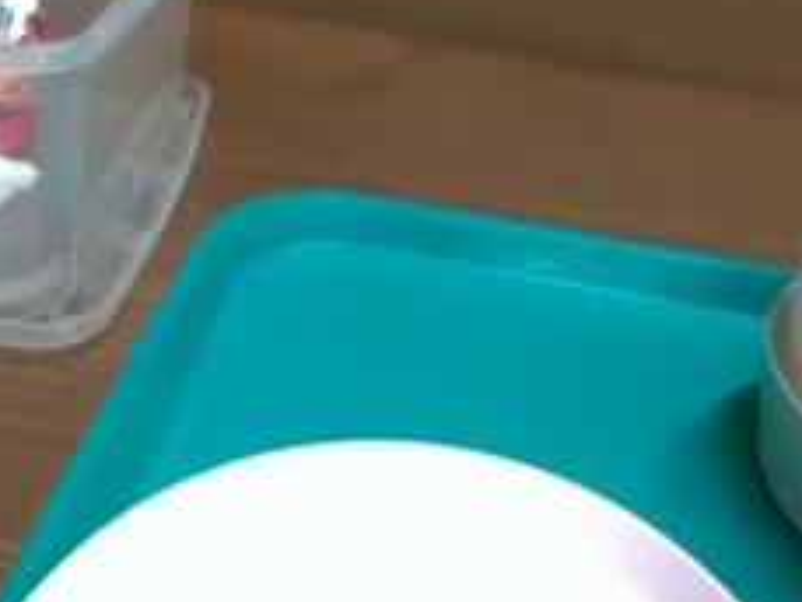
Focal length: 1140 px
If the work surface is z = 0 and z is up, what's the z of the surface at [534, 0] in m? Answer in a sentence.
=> Relative to the work surface, the height of the surface at [534, 0] is 0.030 m.
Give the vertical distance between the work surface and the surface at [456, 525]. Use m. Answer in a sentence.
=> The surface at [456, 525] is 0.022 m above the work surface.
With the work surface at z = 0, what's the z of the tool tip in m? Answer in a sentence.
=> The fingertips are 0.167 m off the work surface.
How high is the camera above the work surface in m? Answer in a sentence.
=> The lens's height over the work surface is 0.244 m.
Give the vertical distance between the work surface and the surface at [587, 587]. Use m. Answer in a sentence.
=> Relative to the work surface, the height of the surface at [587, 587] is 0.019 m.
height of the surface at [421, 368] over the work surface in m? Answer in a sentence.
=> The surface at [421, 368] is 0.000 m above the work surface.
